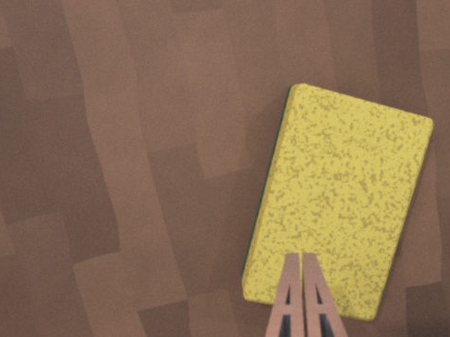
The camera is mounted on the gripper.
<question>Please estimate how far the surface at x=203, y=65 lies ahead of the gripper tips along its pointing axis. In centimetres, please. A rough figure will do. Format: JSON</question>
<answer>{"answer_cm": 9}</answer>
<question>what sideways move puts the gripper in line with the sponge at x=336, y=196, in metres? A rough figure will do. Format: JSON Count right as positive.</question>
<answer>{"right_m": 0.02}</answer>
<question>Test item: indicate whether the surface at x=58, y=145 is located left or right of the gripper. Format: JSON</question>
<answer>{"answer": "left"}</answer>
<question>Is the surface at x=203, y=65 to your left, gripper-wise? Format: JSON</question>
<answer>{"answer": true}</answer>
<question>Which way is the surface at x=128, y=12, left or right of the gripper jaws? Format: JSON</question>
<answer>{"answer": "left"}</answer>
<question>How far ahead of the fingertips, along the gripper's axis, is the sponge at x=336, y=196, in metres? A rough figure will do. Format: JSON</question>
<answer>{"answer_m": 0.05}</answer>
